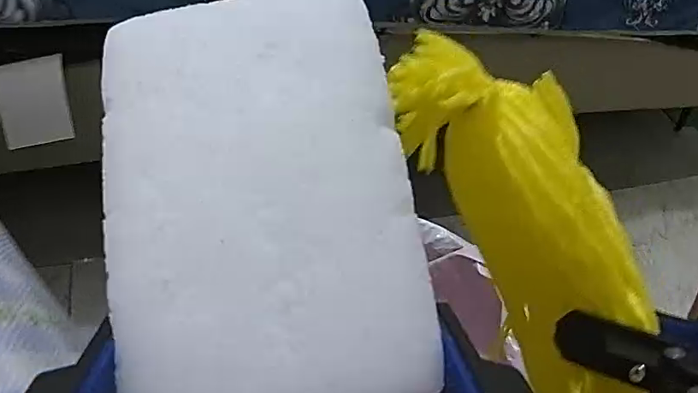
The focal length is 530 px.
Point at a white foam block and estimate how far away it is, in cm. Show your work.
Position in the image: (266, 257)
Endpoints: (105, 232), (410, 188)
Span in the image = sqrt((410 - 105)**2 + (232 - 188)**2) = 308 px
Actual span ~ 6.6 cm
Depth = focal length * actual span / span in the image = 530 * 6.6 / 308 = 11.4 cm
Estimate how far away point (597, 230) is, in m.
0.148
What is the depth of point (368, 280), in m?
0.102
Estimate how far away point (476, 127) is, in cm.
16.2
